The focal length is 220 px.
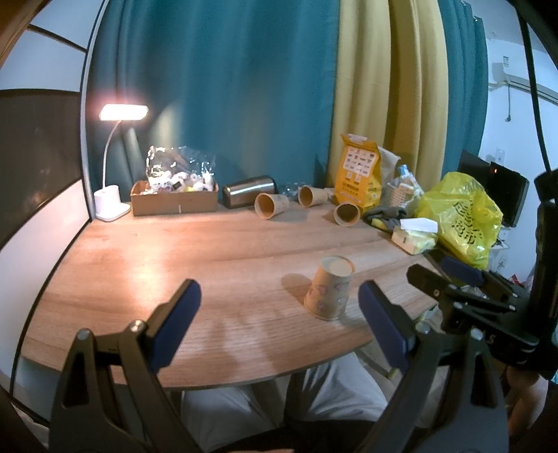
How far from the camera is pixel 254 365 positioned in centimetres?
22.3

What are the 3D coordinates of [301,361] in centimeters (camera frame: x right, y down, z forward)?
(3.1, 17.4, 23.5)

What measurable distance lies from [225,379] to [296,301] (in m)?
0.175

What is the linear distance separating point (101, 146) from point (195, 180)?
32.5 cm

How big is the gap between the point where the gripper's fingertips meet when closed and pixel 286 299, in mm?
224

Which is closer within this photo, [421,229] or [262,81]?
[421,229]

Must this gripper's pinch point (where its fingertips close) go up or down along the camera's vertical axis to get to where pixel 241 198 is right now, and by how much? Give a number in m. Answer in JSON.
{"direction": "up", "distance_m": 0.117}

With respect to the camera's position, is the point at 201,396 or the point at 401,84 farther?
the point at 401,84

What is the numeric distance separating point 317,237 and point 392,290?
9.15 inches

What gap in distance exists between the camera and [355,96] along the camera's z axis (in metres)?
0.668

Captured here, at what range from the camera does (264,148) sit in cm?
68.5

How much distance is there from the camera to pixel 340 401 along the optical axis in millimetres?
292

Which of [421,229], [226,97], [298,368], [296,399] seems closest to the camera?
[298,368]

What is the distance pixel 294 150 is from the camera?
72.6 cm

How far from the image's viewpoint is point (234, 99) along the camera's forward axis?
1.853 ft

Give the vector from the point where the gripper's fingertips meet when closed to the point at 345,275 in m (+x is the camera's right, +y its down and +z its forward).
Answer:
(0.096, 0.034, 0.152)

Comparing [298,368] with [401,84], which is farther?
[401,84]

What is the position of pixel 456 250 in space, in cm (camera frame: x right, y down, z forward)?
(50.6, 6.9, 44.2)

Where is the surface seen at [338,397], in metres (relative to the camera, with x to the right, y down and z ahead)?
(0.119, 0.332, 0.305)

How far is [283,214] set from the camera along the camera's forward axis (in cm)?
63.8

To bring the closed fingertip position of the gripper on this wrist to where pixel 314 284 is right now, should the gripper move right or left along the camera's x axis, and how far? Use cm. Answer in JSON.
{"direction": "right", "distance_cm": 5.6}

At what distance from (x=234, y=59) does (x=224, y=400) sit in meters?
0.861

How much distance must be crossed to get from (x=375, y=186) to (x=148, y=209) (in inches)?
27.38

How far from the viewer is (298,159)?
74.8 cm

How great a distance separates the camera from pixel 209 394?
30.3cm

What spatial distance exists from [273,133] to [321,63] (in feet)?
1.073

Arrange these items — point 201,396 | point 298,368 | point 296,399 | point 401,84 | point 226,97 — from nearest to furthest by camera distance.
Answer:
point 298,368, point 201,396, point 296,399, point 226,97, point 401,84
